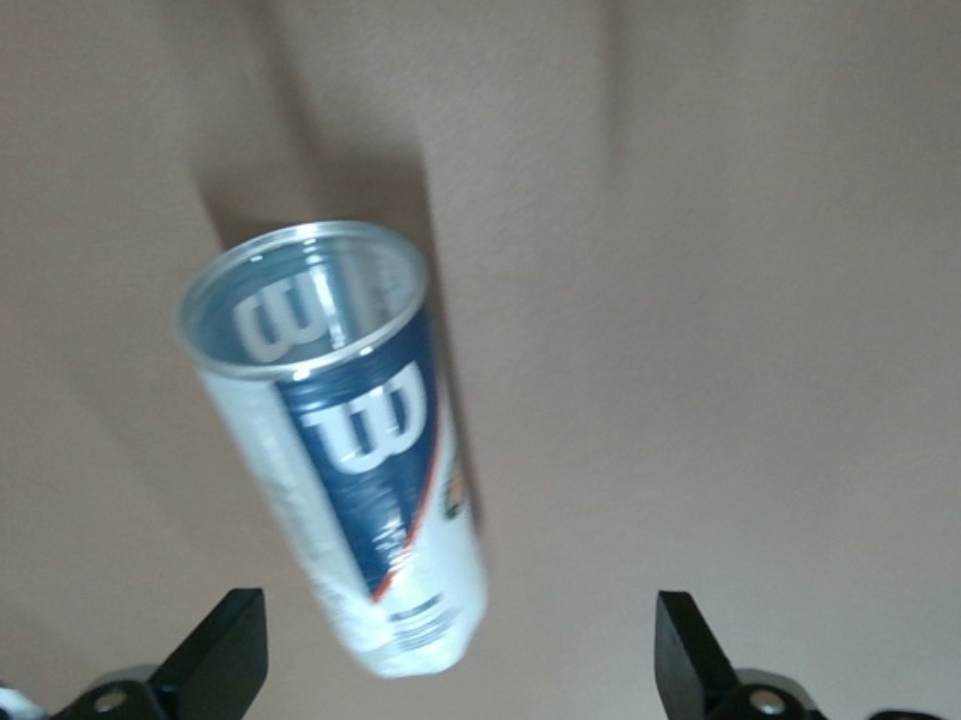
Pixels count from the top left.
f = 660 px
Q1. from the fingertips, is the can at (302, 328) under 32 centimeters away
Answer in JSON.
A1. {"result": true}

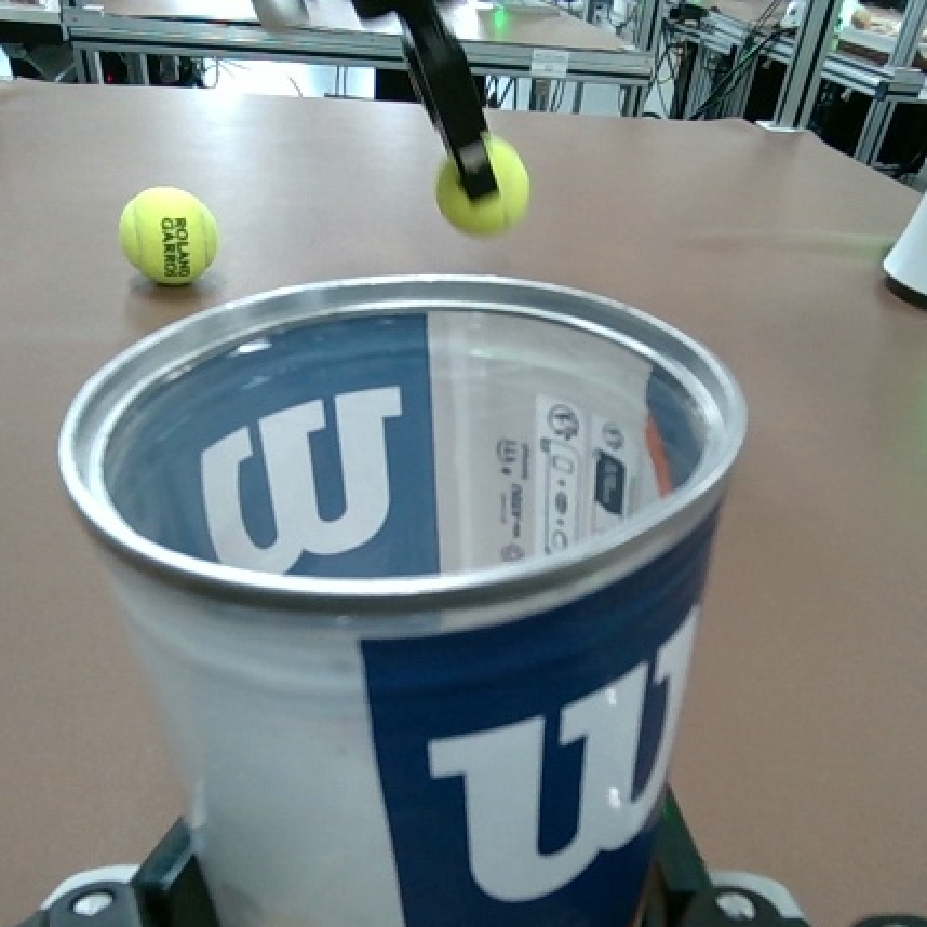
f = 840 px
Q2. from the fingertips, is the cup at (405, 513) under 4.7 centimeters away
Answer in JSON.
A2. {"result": false}

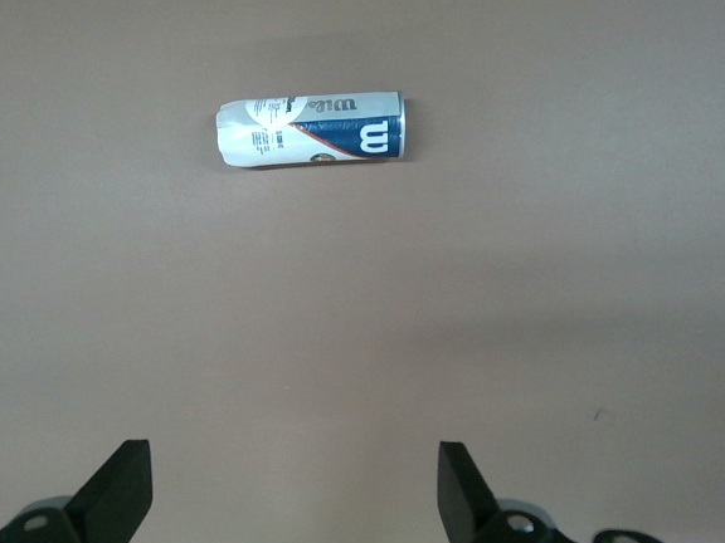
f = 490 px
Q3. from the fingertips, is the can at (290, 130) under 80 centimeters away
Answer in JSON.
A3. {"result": true}

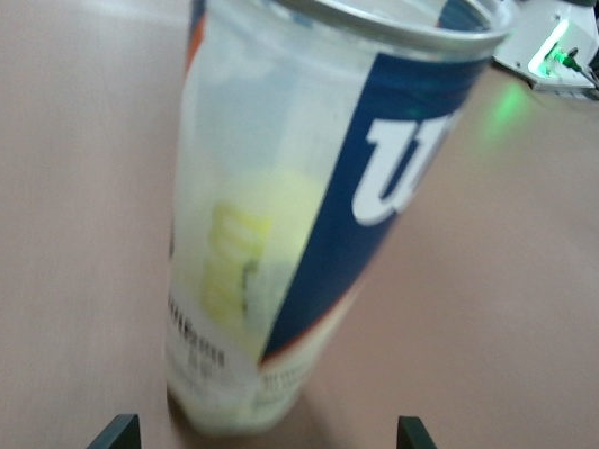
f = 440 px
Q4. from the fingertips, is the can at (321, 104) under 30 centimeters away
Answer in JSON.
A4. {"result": true}

